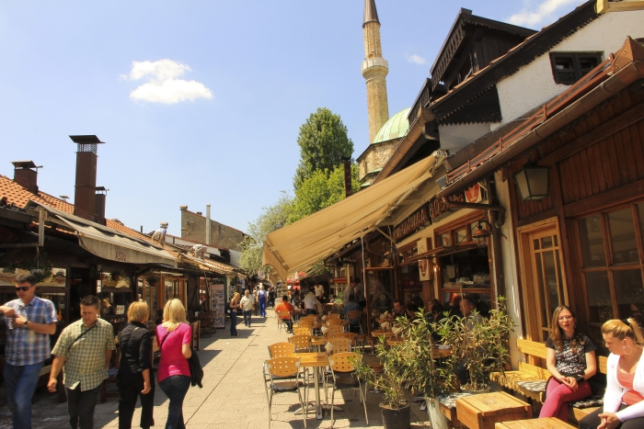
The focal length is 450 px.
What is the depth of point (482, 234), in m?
5.875
